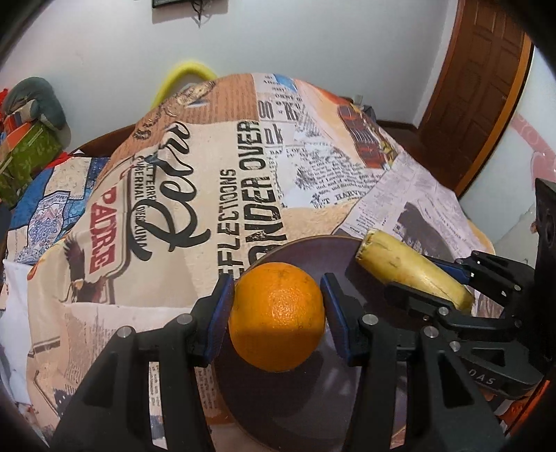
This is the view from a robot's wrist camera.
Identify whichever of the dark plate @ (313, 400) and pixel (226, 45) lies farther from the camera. For the dark plate @ (313, 400) versus pixel (226, 45), the deeper object is pixel (226, 45).
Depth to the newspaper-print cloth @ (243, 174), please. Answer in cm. The newspaper-print cloth @ (243, 174) has a depth from the camera of 29.8 centimeters.
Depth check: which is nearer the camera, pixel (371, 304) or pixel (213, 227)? Of pixel (213, 227) and pixel (371, 304), the one nearer the lens is pixel (371, 304).
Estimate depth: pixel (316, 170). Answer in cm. In this image, the depth of pixel (316, 170) is roughly 30.4 centimeters.
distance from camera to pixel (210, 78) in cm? From the viewpoint of this photo, pixel (210, 78) is 98.1 centimeters away.
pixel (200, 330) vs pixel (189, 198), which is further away Ranking pixel (200, 330) and pixel (189, 198) by depth, the farther comes out as pixel (189, 198).
